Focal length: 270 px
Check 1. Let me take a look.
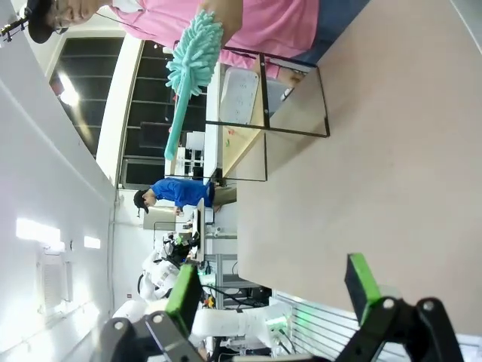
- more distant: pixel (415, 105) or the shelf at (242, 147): shelf at (242, 147)
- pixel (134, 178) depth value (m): 5.99
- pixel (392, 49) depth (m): 0.38
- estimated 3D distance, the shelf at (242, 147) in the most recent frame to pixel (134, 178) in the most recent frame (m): 5.79
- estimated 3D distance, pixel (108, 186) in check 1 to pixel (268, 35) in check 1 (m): 5.36
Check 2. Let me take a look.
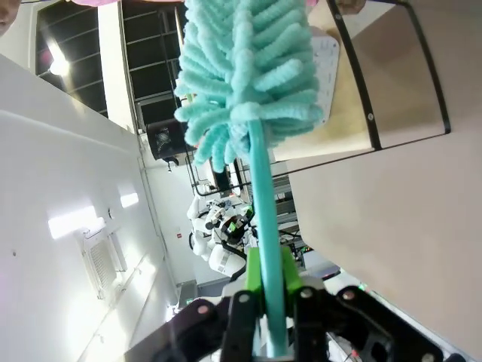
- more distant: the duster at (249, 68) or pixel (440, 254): pixel (440, 254)
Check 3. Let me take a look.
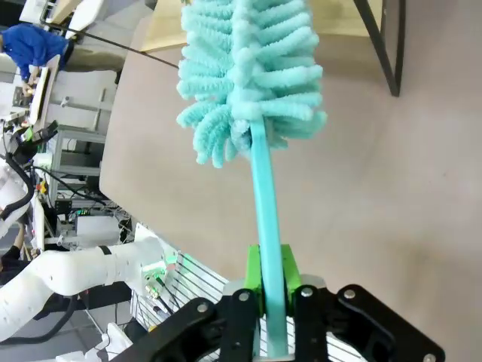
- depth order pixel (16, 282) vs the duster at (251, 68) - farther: pixel (16, 282)
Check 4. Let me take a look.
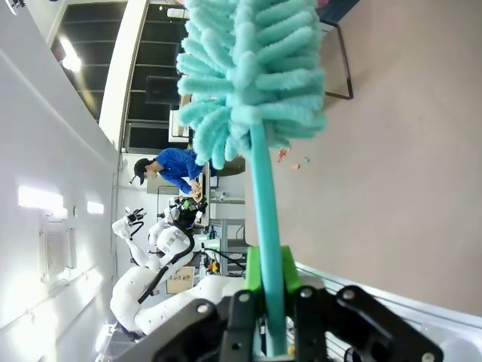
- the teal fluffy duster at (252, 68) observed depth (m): 0.12
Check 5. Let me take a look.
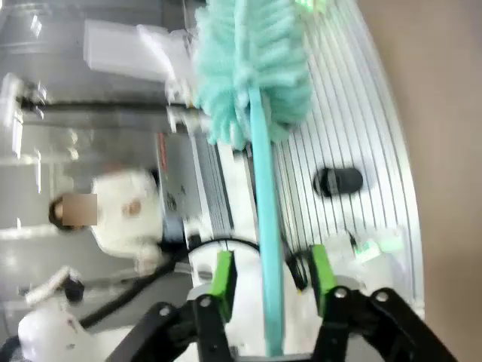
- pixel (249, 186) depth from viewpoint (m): 0.82
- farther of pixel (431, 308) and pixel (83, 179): pixel (83, 179)
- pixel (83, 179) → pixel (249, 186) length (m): 2.21
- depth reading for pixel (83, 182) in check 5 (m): 2.41
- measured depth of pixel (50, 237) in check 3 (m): 1.76
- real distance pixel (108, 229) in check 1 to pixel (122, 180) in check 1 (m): 1.17
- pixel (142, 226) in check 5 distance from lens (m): 1.60
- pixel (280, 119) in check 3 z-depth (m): 0.14
